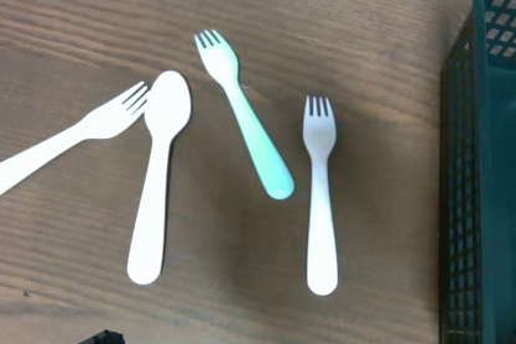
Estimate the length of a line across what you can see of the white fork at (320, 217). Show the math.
True size ≈ 15.8 cm
Opposite edges: (319, 98), (321, 295)
Apparent size = √((321 - 319)² + (295 - 98)²) = 197 px
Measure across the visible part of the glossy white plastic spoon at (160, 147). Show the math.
True size ≈ 16.4 cm
Opposite edges: (135, 282), (175, 72)
Apparent size = √((175 - 135)² + (282 - 72)²) = 214 px
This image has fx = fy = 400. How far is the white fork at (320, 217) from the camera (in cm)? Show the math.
Depth = focal length × true size / apparent size = 400 × 15.8 / 197 = 32.1 cm
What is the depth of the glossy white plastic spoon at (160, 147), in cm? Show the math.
Depth = focal length × true size / apparent size = 400 × 16.4 / 214 = 30.7 cm
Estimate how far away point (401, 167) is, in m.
0.324
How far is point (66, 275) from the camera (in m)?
0.272
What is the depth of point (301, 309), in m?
0.286
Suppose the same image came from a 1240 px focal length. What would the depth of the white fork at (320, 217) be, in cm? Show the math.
Depth = focal length × true size / apparent size = 1240 × 15.8 / 197 = 99.5 cm
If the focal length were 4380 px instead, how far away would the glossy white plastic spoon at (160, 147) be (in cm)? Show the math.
Depth = focal length × true size / apparent size = 4380 × 16.4 / 214 = 335.7 cm
